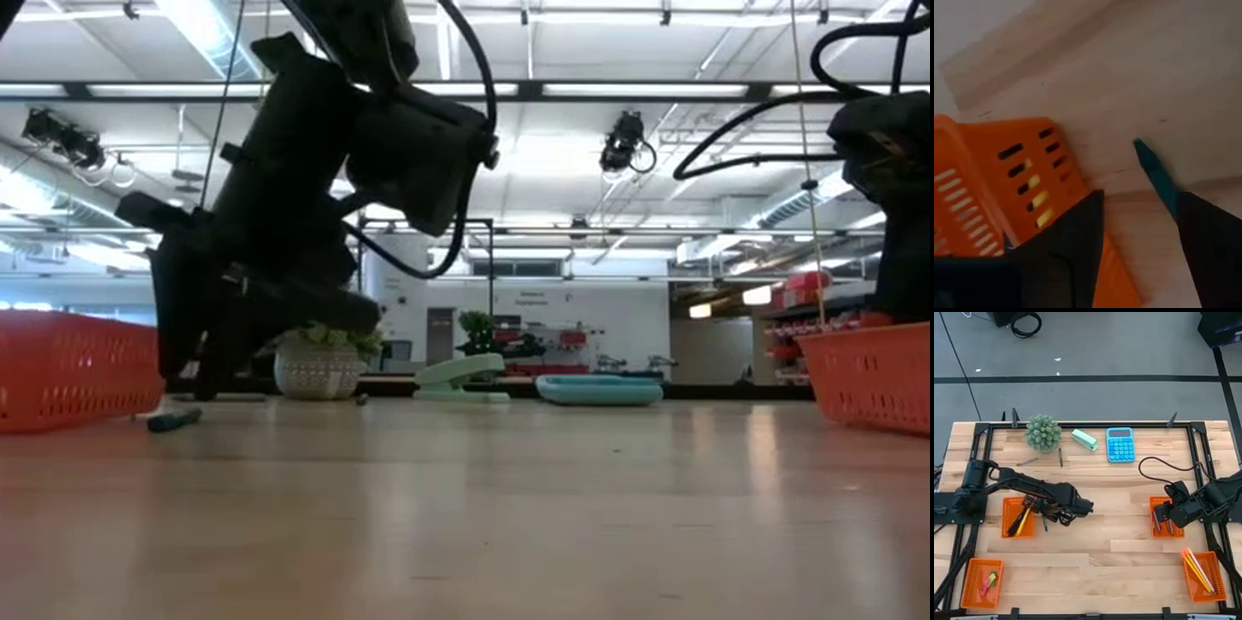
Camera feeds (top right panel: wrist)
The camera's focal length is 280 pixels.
Estimate how far the slim teal-tipped stick at (1155, 176) sits to the left or right of the gripper tips. Measure in cm.
0.6 cm right
Tell me the up/down offset of the slim teal-tipped stick at (1155, 176) relative to the end effector's line of sight in the wrist image. Measure in cm.
0.5 cm up
